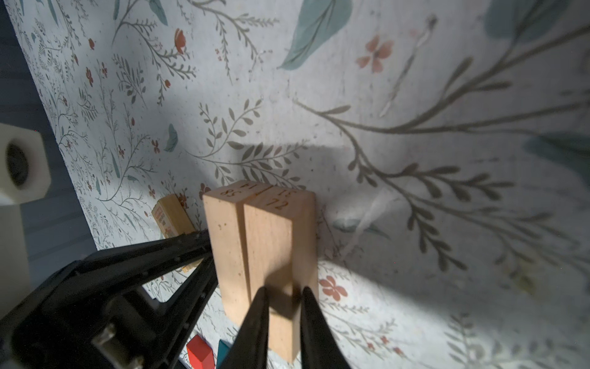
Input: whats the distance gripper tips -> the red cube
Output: 210mm.
